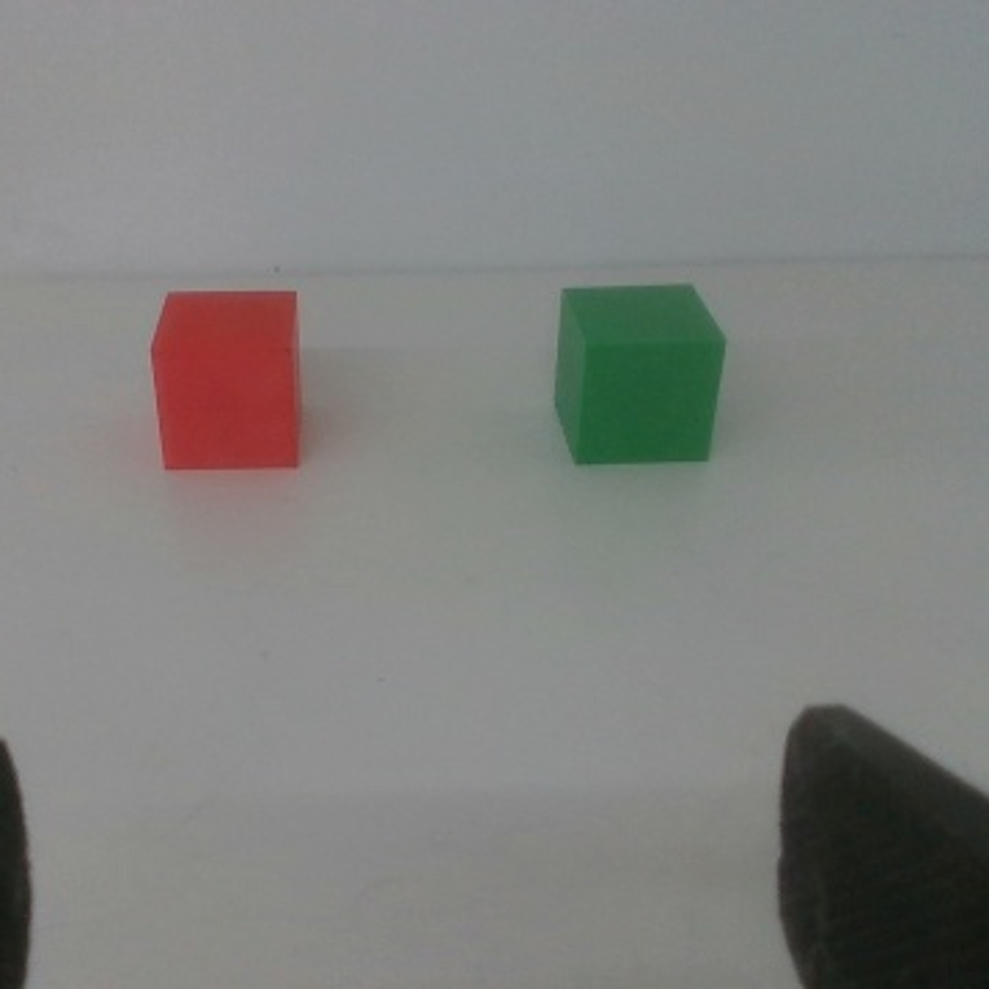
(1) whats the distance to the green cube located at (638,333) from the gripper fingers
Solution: ~35.2cm
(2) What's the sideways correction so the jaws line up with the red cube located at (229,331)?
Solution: left 5.6cm
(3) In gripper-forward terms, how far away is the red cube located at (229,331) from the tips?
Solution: ~34.3cm
